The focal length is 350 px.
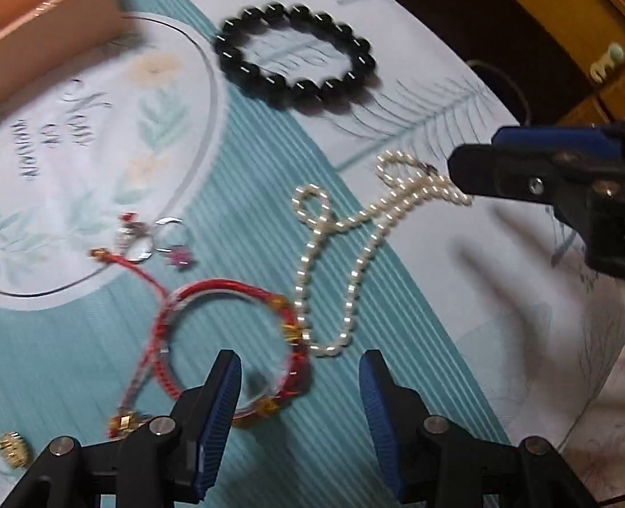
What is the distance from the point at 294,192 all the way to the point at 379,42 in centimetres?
13.0

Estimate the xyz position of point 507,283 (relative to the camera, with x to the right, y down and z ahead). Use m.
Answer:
(0.107, 0.016, 0.171)

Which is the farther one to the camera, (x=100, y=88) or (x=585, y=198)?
(x=100, y=88)

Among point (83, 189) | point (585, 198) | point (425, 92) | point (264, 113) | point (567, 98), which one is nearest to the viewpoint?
point (585, 198)

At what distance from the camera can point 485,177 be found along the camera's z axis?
10.9cm

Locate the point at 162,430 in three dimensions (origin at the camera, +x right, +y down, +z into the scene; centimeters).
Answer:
(-3.6, 4.2, 7.1)

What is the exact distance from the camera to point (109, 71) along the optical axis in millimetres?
166

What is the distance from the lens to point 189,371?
0.136 m

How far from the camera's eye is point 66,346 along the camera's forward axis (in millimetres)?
128

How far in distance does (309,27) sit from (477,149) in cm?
14.9

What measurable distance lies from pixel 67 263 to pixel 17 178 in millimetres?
68

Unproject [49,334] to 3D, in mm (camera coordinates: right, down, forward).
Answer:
(-124, 37, 128)

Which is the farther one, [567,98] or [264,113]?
[567,98]

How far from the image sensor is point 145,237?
147mm

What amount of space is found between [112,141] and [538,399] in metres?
0.274

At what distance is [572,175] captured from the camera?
0.230ft

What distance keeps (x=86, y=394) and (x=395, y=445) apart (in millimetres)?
133

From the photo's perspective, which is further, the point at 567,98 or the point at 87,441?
the point at 567,98

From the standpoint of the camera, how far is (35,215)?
0.139 meters

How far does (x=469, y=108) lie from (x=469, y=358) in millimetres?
153

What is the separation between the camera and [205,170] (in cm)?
16.0

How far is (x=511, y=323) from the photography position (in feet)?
0.544

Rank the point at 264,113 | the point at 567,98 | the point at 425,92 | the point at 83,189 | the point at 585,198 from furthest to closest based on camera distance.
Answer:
the point at 567,98, the point at 425,92, the point at 264,113, the point at 83,189, the point at 585,198
